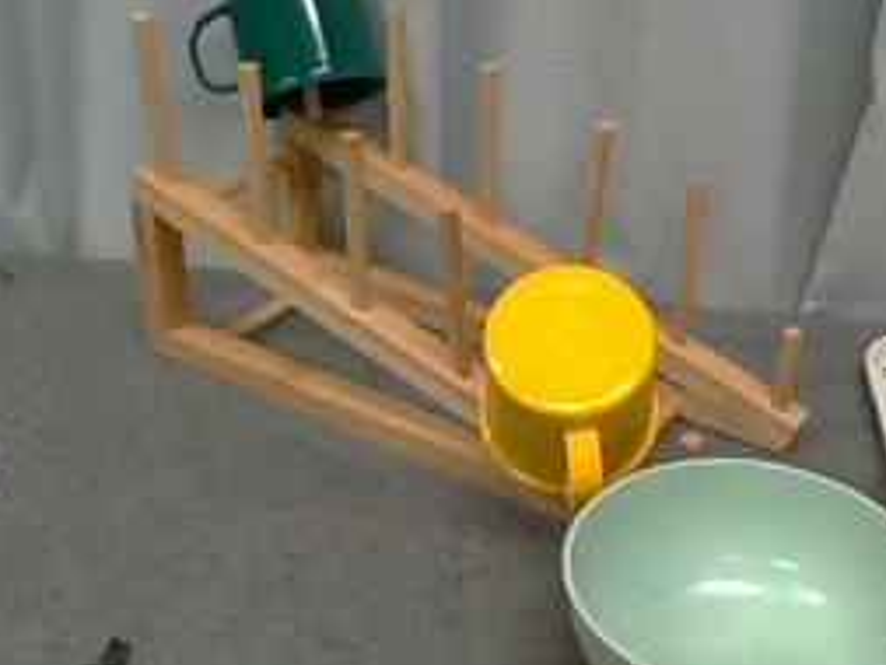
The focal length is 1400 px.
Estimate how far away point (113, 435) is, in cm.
66.5
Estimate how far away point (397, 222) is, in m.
0.77
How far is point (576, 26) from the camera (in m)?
0.72
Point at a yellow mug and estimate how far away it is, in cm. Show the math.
Position in the image: (569, 414)
Endpoints: (488, 386), (653, 386)
Apparent size = 653 − 488 = 165 px
Real size ≈ 6.3 cm
Depth = focal length × real size ÷ apparent size = 1400 × 6.3 ÷ 165 = 53.5 cm
